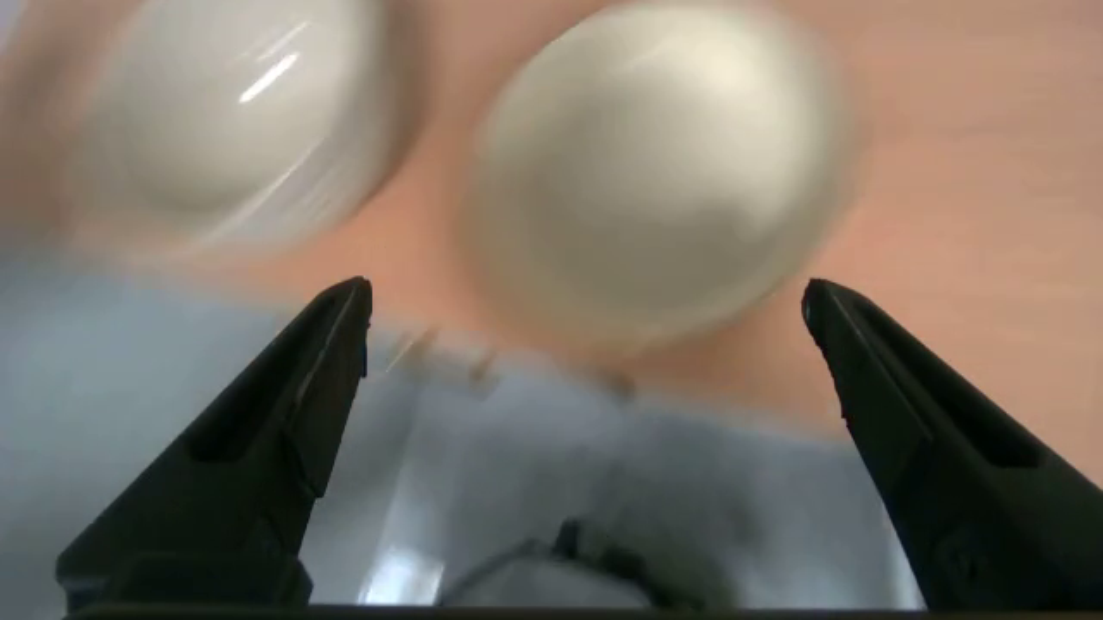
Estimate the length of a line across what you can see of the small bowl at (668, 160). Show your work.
Real size ≈ 16.9 cm
Opposite edges: (490, 293), (815, 52)
Size in pixels = √((815 - 490)² + (293 - 52)²) = 405 px
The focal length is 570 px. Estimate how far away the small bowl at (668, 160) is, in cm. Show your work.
Distance = focal length × real size / size in pixels = 570 × 16.9 / 405 = 23.8 cm
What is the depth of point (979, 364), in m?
0.182
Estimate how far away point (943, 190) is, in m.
0.204
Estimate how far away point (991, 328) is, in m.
0.184
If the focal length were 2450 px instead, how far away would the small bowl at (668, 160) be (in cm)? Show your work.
Distance = focal length × real size / size in pixels = 2450 × 16.9 / 405 = 102.2 cm
